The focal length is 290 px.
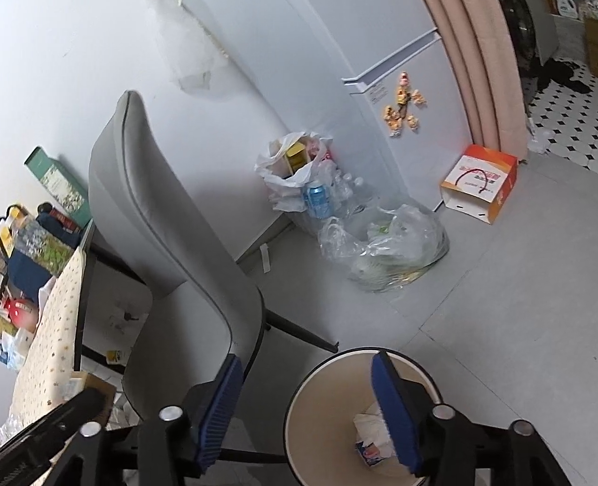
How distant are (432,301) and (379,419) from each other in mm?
428

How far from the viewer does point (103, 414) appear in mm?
133

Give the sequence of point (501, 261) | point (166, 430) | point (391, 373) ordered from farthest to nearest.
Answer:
point (501, 261) → point (391, 373) → point (166, 430)

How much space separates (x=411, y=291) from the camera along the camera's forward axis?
0.86 meters

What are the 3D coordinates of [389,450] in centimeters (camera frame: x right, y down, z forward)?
(18.0, 40.7, 44.4)

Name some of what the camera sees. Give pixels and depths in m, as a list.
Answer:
- fridge (399,55): 0.641 m
- grey chair (174,261): 0.426 m
- crumpled tissue (371,425): 0.491 m

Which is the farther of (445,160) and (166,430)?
(445,160)

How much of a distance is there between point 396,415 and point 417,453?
0.070 ft

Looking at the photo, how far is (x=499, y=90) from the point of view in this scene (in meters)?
0.68

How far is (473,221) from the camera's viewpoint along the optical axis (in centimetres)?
87.6

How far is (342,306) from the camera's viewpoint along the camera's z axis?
3.168 ft

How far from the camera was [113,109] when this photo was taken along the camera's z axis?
0.80m

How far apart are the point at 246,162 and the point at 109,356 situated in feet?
3.60

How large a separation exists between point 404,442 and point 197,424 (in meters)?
0.06

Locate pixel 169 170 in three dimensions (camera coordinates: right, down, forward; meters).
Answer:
(-0.226, -0.134, 0.465)

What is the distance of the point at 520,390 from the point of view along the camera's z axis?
0.50 metres

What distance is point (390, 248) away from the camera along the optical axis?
773mm

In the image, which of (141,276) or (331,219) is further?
(331,219)
